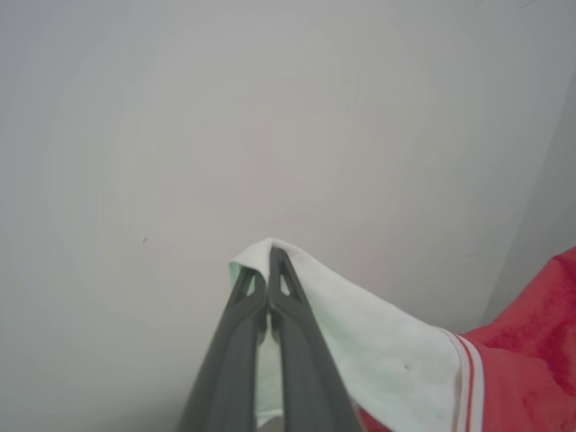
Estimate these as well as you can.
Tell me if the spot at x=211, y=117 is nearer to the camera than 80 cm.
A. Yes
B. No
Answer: A.
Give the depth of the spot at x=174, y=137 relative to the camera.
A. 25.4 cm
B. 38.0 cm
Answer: B.
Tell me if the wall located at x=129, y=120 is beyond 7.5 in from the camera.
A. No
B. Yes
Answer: B.
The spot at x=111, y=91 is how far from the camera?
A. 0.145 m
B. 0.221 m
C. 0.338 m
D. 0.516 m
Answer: C.
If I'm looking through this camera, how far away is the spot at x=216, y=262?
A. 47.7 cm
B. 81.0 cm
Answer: A.
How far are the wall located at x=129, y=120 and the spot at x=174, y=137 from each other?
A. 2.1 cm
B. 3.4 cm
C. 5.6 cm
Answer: C.
